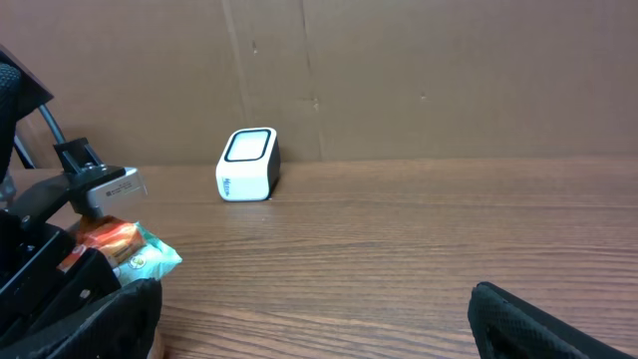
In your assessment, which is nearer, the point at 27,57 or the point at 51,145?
the point at 27,57

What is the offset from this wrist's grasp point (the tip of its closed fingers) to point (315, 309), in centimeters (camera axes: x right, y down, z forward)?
(0.0, 9.6, 22.6)

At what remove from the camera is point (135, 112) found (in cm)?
72.4

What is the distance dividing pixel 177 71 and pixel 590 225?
28.22 inches

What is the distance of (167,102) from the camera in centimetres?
68.9

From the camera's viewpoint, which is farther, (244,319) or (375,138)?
(375,138)

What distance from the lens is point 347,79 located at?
576 millimetres

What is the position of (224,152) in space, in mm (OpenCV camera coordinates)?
(-157, -45, 556)

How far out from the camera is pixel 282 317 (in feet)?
1.039

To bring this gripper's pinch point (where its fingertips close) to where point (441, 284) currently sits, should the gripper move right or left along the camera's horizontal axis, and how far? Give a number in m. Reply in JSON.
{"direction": "right", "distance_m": 0.127}

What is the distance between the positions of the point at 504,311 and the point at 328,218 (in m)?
0.387

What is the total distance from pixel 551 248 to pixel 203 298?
38.6cm

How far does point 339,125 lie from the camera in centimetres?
61.8

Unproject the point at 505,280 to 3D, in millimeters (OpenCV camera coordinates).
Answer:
(190, 103, 321)

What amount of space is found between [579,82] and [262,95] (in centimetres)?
52.9

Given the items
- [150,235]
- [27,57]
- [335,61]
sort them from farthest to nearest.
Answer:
[27,57] > [335,61] > [150,235]

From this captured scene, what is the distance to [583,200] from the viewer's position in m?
0.424

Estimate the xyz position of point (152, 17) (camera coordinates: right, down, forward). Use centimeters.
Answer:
(-31.5, -30.8, 61.4)

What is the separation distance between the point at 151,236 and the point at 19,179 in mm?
798

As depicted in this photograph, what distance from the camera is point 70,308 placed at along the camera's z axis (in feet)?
0.641

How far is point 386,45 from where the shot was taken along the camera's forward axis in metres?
0.538

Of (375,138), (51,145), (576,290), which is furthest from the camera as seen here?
(51,145)

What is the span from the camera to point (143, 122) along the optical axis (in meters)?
0.731

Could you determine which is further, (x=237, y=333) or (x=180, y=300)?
(x=180, y=300)

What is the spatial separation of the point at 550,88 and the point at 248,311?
0.553m

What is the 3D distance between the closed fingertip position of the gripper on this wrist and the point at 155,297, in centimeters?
4.7

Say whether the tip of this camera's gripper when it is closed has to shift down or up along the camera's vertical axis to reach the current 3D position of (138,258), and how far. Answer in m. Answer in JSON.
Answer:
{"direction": "down", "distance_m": 0.027}
